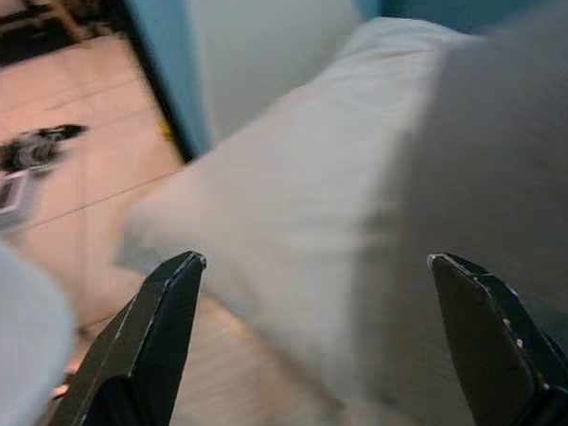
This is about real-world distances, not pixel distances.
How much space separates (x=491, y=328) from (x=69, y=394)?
0.264 ft

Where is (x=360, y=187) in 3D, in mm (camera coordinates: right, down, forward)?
(74, -24, 371)

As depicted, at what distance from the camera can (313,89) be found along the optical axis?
1.594 feet

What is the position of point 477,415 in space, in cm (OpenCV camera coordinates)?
(4.2, 4.4, 8.2)

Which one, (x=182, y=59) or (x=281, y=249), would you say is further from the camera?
(x=182, y=59)

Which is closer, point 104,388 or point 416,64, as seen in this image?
point 104,388

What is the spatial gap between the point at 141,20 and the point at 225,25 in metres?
0.122

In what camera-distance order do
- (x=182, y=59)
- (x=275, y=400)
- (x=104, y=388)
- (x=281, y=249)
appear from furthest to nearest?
(x=275, y=400) > (x=182, y=59) > (x=281, y=249) > (x=104, y=388)

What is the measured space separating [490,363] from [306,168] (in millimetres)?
338

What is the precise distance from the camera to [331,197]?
14.83 inches

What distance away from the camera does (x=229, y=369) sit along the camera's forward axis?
851 millimetres

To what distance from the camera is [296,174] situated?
40.7cm

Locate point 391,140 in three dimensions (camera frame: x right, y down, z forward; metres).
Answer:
(0.109, -0.073, 0.388)

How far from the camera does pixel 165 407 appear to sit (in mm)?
79

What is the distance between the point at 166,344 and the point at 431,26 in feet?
1.893

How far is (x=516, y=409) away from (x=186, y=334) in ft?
0.234

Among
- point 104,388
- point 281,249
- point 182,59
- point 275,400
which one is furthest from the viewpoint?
point 275,400

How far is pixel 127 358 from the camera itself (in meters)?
0.070

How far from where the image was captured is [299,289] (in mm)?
353

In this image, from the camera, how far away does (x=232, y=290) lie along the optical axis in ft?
1.256

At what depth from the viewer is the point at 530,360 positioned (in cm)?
6.8

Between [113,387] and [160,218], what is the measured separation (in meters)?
0.426

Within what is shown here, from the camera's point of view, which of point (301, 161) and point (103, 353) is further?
point (301, 161)
